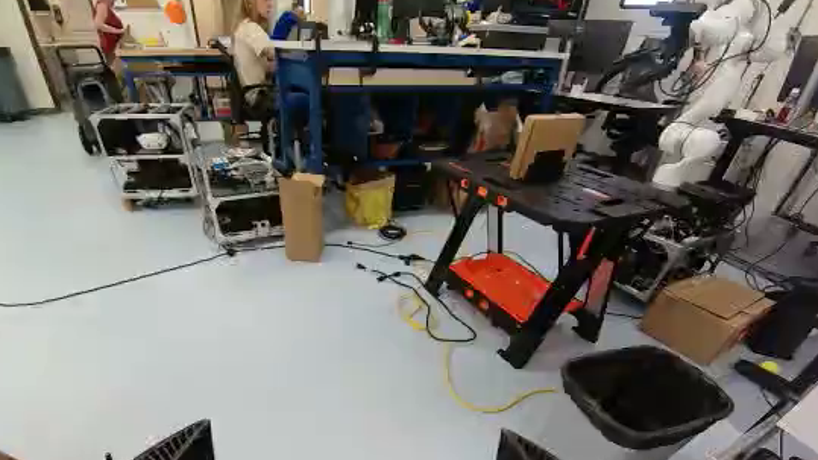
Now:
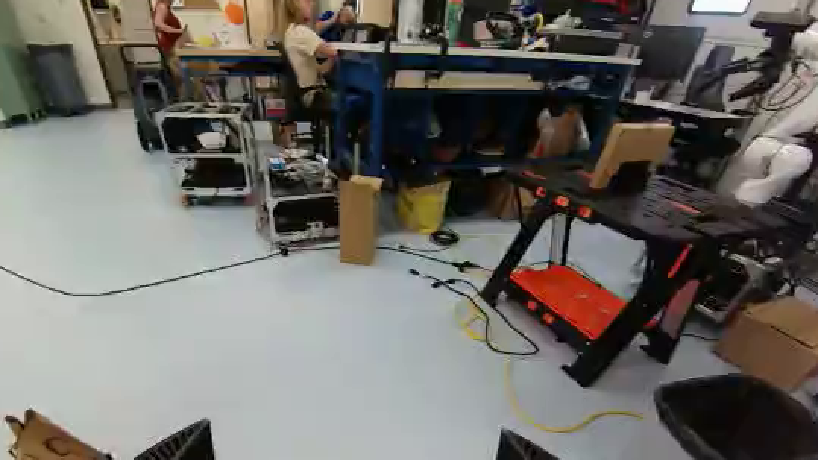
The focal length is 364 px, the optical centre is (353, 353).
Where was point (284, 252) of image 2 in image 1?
[231, 253]
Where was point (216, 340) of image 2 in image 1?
[157, 344]
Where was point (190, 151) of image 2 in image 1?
[129, 152]
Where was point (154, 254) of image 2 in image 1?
[95, 260]
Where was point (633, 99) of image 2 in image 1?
[569, 92]
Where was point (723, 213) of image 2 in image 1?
[631, 196]
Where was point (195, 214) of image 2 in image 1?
[140, 218]
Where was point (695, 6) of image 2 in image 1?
[627, 1]
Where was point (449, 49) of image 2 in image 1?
[381, 46]
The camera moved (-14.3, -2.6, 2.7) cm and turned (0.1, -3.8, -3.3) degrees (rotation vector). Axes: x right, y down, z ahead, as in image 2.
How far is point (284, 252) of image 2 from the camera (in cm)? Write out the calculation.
Match in image 1: (231, 253)
Lens distortion: small
Corrected for the turn = (231, 253) rotated by (-0.1, 3.8, 3.3) degrees = (263, 250)
Shift in x = 263 - 284 = -21 px
Pixels from centre = 263 - 353 = -90 px
Depth = (focal length · move right - pixels from centre · move ahead) / shift = (364 · (-14.3) - (-90) · 2.7) / (-21) = (-5205.2 - (-243)) / (-21) = -4962.2 / (-21) = 236.3 cm
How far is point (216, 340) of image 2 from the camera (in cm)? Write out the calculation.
Match in image 1: (157, 344)
Lens distortion: small
Corrected for the turn = (157, 344) rotated by (-0.1, 3.8, 3.3) degrees = (188, 335)
Shift in x = 188 - 216 = -28 px
Pixels from centre = 188 - 353 = -165 px
Depth = (focal length · move right - pixels from centre · move ahead) / shift = (364 · (-14.3) - (-165) · 2.7) / (-28) = (-5205.2 - (-445.5)) / (-28) = -4759.7 / (-28) = 170.0 cm
